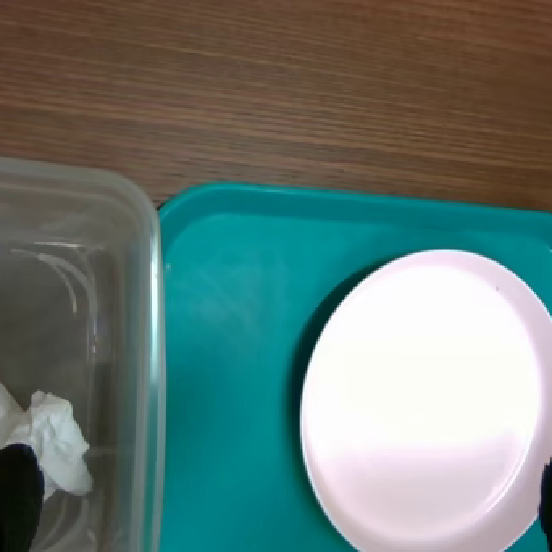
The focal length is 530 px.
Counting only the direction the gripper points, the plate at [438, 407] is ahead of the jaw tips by 19 centimeters.
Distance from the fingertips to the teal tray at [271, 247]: 21 centimeters.
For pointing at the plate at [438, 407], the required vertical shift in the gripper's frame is down.
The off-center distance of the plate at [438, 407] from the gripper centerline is 9 centimeters right.
